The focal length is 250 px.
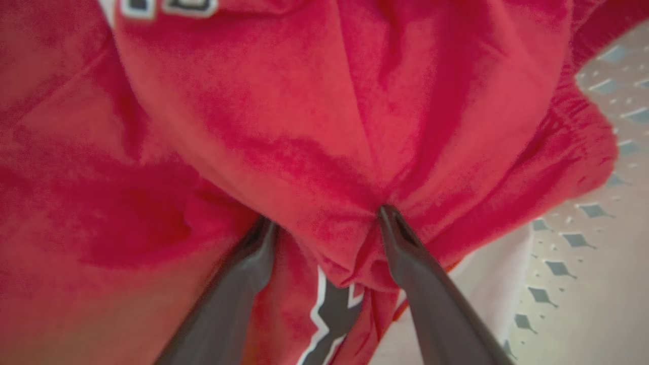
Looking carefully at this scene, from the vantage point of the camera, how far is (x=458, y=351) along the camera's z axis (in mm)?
56

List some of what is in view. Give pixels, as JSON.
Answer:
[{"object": "jersey", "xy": [324, 127]}]
